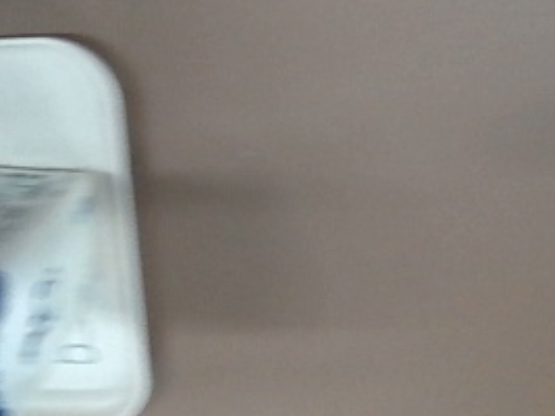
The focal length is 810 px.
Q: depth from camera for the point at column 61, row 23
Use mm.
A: 371 millimeters
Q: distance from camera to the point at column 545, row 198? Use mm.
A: 398 millimeters
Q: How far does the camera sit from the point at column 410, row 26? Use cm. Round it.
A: 37 centimeters
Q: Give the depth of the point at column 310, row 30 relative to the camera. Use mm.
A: 368 millimeters
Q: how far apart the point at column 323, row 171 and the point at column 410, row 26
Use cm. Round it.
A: 8 centimeters
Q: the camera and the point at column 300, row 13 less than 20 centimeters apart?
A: no
